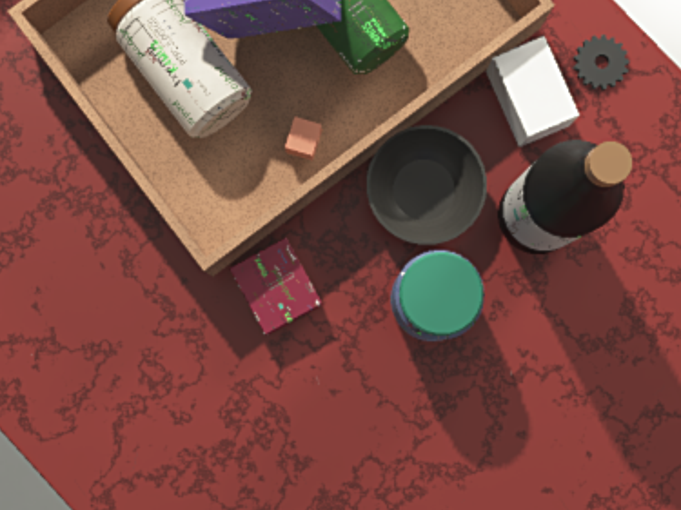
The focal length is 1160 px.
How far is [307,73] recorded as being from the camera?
44.46 inches

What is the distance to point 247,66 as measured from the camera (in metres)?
1.130

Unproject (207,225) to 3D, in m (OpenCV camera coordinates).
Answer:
(-0.128, -0.028, 1.116)

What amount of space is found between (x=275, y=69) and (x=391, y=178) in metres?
0.156

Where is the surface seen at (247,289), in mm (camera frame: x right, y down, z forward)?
(-87, 32, 1081)

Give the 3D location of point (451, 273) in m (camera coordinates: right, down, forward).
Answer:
(0.096, 0.016, 1.005)

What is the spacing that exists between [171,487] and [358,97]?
1.365 ft

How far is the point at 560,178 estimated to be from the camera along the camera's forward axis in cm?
89.6

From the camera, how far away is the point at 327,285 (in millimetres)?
1114

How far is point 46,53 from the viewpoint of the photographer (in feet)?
3.467

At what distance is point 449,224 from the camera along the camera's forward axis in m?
1.104

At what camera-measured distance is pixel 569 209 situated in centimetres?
90.5

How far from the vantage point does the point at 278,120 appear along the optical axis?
1125 mm

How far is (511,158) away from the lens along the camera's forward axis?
1.125 metres
